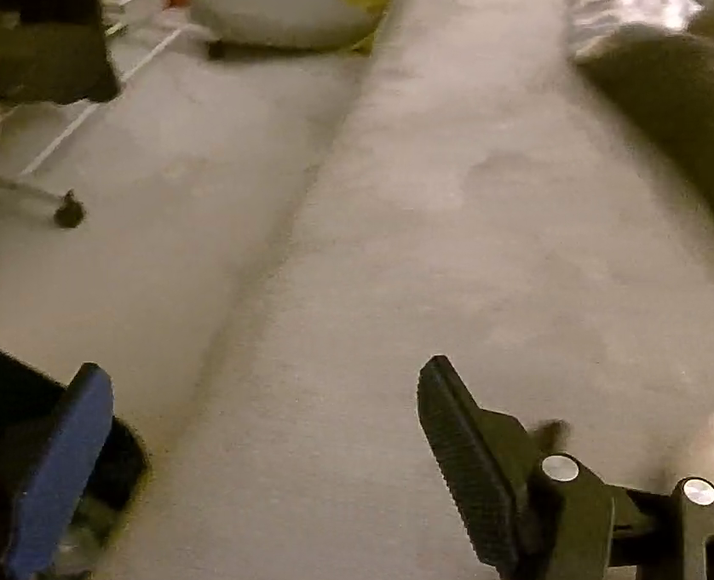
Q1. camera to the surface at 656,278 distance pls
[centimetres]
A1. 27.5 centimetres

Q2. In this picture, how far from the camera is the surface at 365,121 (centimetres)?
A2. 35.1 centimetres

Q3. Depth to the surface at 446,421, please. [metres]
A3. 0.107 metres

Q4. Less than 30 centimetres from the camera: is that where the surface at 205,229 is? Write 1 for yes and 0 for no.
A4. 0

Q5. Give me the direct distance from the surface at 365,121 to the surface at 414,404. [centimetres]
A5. 22.2 centimetres

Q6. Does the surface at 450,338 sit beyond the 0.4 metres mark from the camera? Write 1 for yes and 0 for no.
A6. 0

